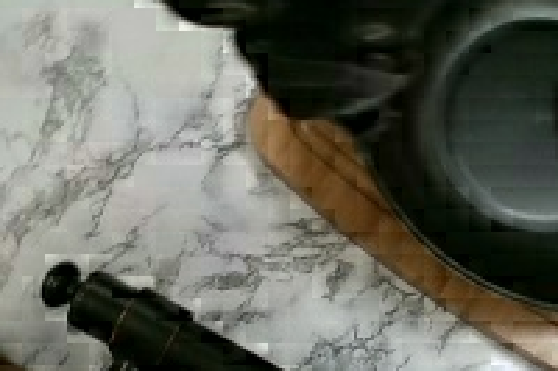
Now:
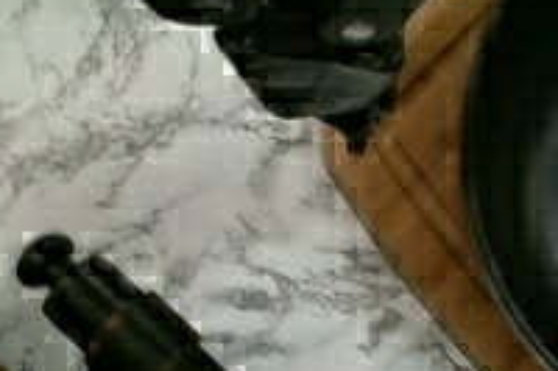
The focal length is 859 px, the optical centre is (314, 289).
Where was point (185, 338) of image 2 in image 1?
[181, 317]
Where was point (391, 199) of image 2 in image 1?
[319, 173]
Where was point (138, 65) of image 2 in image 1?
[90, 116]
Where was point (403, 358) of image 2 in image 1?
[360, 297]
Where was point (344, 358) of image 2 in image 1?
[313, 308]
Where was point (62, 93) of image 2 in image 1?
[35, 153]
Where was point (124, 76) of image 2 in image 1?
[81, 128]
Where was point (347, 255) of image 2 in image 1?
[295, 226]
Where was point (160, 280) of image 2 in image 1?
[151, 282]
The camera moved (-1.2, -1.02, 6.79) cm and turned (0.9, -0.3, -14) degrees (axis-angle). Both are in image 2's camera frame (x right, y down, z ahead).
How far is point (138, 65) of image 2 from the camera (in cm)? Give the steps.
Same point in image 1: (90, 116)
Lens distortion: small
Corrected for the turn = (90, 116) rotated by (-0.9, 0.3, 14) degrees = (142, 82)
Shift in y = 82 - 65 = 17 px
Pixels from centre = 82 - 289 = -207 px
Depth = (focal length × move down - pixels from centre × move ahead) / shift = (859 × (-1.02) - (-207) × 6.79) / 17 = (-876.18 - (-1405.53)) / 17 = 529.35 / 17 = 31.1 cm
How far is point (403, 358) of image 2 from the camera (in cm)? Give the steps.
Same point in image 1: (360, 297)
Lens distortion: small
Corrected for the turn = (360, 297) rotated by (-0.9, 0.3, 14) degrees = (360, 322)
Shift in x = 360 - 403 = -43 px
Pixels from centre = 360 - 314 = 46 px
Depth = (focal length × move right - pixels from centre × move ahead) / shift = (859 × (-1.2) - 46 × 6.79) / (-43) = (-1030.8 - 312.34) / (-43) = -1343.14 / (-43) = 31.2 cm
